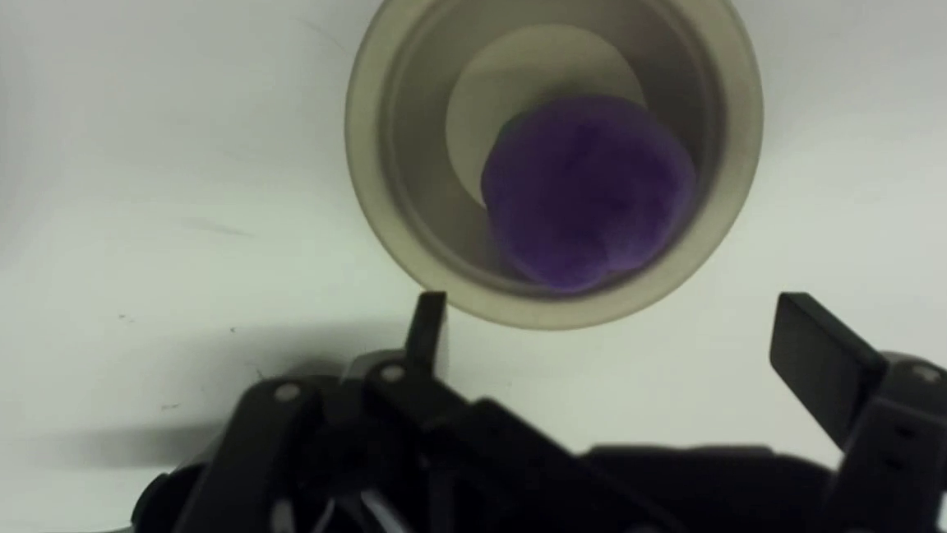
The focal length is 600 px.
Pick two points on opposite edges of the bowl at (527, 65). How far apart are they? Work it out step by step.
Actual size ≈ 15.6 cm
Edges: (346, 135), (760, 135)
Size in the image = 760 - 346 = 414 px
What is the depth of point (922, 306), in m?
0.272
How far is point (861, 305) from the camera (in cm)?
27.4
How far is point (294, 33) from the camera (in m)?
0.264
